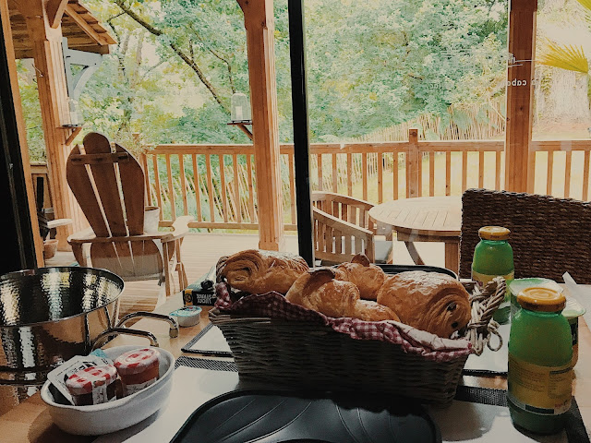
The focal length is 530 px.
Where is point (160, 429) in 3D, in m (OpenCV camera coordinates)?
(-0.20, 0.31, 0.79)

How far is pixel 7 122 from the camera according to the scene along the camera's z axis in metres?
2.68

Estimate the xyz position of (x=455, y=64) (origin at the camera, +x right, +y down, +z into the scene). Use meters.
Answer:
(0.63, -0.62, 2.10)

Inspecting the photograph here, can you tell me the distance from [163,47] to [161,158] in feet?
1.70

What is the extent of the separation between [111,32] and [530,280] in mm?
2263

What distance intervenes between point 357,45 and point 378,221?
2.47ft

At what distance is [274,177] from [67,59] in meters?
1.18

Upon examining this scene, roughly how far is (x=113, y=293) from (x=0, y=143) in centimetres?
186

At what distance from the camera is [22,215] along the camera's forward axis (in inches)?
108

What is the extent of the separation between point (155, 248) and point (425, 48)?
5.31ft

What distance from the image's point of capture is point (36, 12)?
2.69 metres

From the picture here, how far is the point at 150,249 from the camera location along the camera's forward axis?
276cm

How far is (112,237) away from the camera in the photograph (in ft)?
8.98

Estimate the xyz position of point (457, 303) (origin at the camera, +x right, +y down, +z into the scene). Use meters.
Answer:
(0.24, 0.12, 0.80)

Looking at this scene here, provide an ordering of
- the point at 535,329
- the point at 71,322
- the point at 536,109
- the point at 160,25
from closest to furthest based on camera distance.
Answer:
the point at 535,329 < the point at 71,322 < the point at 536,109 < the point at 160,25

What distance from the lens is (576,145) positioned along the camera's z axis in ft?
6.59

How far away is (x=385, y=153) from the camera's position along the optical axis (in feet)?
7.47

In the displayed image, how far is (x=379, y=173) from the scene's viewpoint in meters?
2.34

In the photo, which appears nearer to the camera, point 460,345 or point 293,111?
point 460,345

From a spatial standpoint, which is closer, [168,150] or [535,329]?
[535,329]

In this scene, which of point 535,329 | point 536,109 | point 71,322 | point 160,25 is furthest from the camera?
point 160,25

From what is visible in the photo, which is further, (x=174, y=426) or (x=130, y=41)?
(x=130, y=41)

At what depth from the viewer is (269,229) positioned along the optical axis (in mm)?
2650
